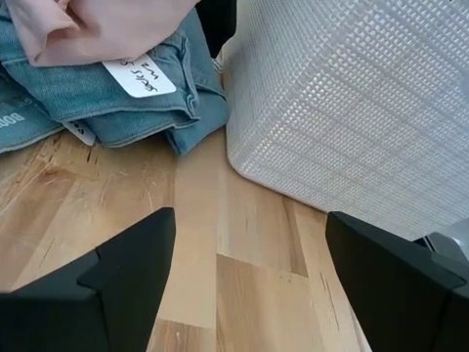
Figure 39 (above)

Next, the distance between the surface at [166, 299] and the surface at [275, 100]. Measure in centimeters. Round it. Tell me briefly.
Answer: Looks like 17 centimeters.
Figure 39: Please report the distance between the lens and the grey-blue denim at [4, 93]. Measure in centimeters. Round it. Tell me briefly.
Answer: The grey-blue denim at [4, 93] sits about 21 centimeters away.
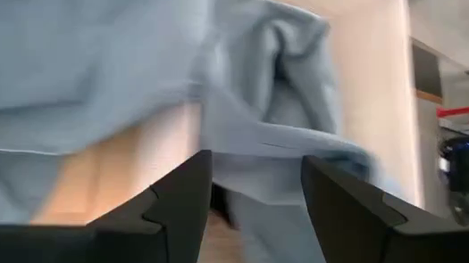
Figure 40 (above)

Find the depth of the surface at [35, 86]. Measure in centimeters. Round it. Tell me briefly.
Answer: That's 30 centimeters.
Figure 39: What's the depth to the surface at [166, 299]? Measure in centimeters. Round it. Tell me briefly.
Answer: Roughly 18 centimeters.
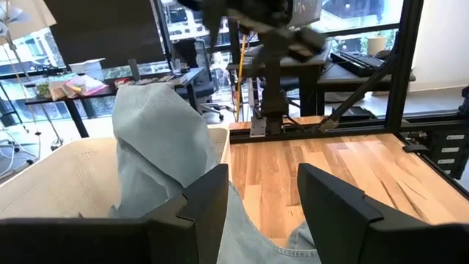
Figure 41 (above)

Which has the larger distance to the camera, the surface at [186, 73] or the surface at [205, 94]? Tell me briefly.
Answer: The surface at [205, 94] is further.
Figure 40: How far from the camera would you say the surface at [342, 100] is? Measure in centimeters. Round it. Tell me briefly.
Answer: That's 45 centimeters.
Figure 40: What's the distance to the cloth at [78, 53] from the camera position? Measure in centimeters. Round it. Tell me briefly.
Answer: The cloth at [78, 53] sits about 29 centimeters away.
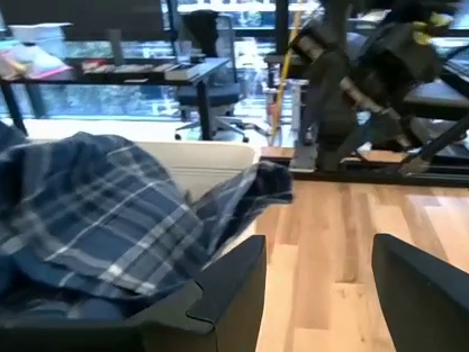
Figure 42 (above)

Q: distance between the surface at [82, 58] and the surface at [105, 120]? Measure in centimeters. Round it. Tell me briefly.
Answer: approx 123 centimeters
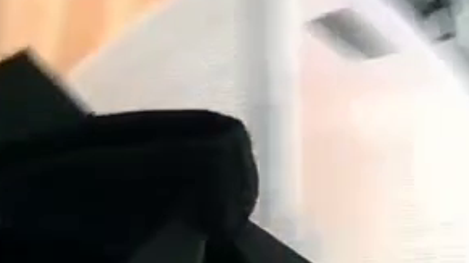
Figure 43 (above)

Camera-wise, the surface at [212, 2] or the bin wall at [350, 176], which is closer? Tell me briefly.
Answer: The surface at [212, 2], I think.
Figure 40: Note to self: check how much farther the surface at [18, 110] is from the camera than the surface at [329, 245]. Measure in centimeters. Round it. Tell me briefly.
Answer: Depth difference is 22 centimeters.
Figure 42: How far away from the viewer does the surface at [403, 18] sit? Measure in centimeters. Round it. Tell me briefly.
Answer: 37 centimeters or so.
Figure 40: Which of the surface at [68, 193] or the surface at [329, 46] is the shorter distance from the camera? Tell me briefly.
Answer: The surface at [68, 193] is nearer the lens.
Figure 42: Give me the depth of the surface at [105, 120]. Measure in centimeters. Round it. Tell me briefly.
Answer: Estimated at 359 centimeters.
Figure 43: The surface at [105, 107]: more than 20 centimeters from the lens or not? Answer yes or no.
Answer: yes
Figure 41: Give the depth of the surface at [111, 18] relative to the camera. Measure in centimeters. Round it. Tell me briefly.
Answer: 294 centimeters.
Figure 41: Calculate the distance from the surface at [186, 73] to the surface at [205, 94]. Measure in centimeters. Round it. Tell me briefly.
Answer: About 58 centimeters, straight-line.
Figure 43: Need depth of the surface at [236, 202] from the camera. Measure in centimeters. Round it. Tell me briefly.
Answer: The camera is 10 centimeters from the surface at [236, 202].
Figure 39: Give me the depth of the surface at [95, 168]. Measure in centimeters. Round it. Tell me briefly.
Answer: It's roughly 22 centimeters from the lens.
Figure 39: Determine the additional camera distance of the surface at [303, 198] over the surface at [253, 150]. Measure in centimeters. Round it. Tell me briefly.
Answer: It's 4 centimeters farther away.
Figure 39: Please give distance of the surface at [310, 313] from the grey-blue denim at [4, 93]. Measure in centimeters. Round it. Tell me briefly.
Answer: Around 27 centimeters, point to point.
